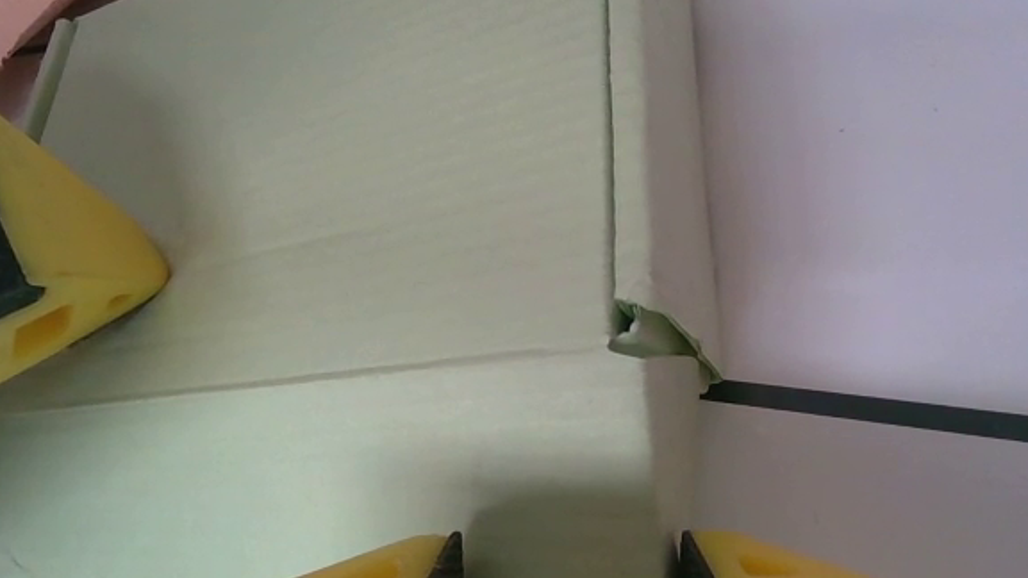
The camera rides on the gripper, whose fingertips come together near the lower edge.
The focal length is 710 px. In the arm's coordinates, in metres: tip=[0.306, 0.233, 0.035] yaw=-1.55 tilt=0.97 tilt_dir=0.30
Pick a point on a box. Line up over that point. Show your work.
Box: pixel (341, 143)
Spot straight below the gripper: (570, 570)
Offset right in the picture ≈ -0.035 m
Offset up in the picture ≈ 0.072 m
Picture right, in the arm's axes = (cos(yaw), sin(yaw)) = (cos(-1.55), sin(-1.55)) = (0.021, -1.000)
Picture up, in the arm's axes = (-sin(yaw), cos(yaw)) = (1.000, 0.021)
Move = offset right × picture right + offset up × picture up = -0.035 × (0.021, -1.000) + 0.072 × (1.000, 0.021) = (0.071, 0.037) m
New position = tip + move = (0.306, 0.233) + (0.071, 0.037) = (0.377, 0.270) m
Distance to move = √(0.071² + 0.037²) = 0.080 m
Already lined up (within 0.02 m)? 0.080 ≥ 0.02, so no
